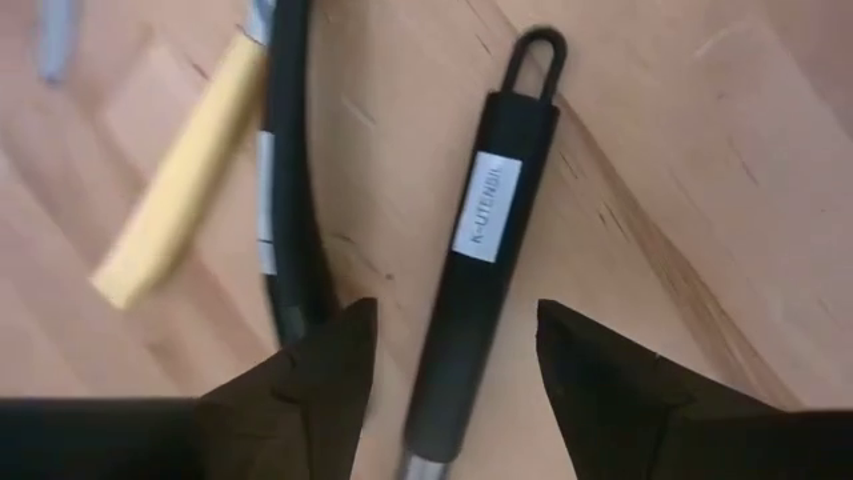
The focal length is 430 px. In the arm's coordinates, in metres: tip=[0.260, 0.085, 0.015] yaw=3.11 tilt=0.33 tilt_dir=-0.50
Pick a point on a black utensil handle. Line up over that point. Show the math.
Black utensil handle: pixel (487, 254)
Spot straight below the gripper: (471, 302)
Gap right in the picture ≈ 0.005 m
Gap up in the picture ≈ 0.013 m
Picture right, in the arm's axes = (cos(yaw), sin(yaw)) = (cos(3.11), sin(3.11)) = (-1.000, 0.032)
Picture up, in the arm's axes = (-sin(yaw), cos(yaw)) = (-0.032, -1.000)
Move = gap right × picture right + gap up × picture up = 0.005 × (-1.000, 0.032) + 0.013 × (-0.032, -1.000) = (-0.005, -0.013) m
Goal = tip + move = (0.260, 0.085) + (-0.005, -0.013) = (0.255, 0.072) m
Length of the move = √((-0.005)² + (-0.013)²) = 0.014 m
Lined up before moving (within 0.02 m)? 0.014 < 0.02, so yes
